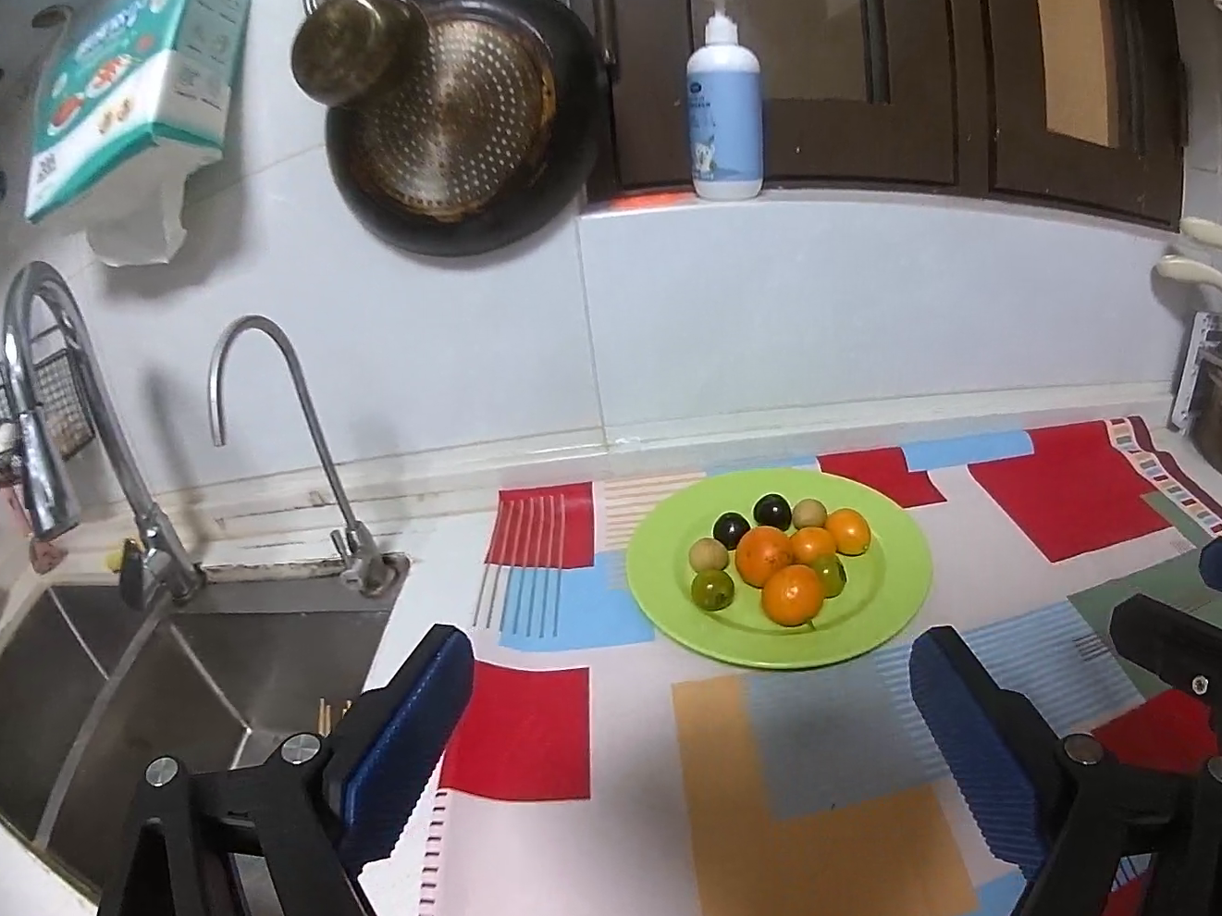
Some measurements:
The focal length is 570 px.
Would a 5cm slot accommodate the orange located at (793,595) widthwise? Reply YES or NO.
YES

How far off is the pan located at (475,152) from whoever took this picture? In cm, please. Round it.
33cm

How far away from the viewer does the orange located at (793,595) sit? In cm, please. Round it.
34cm

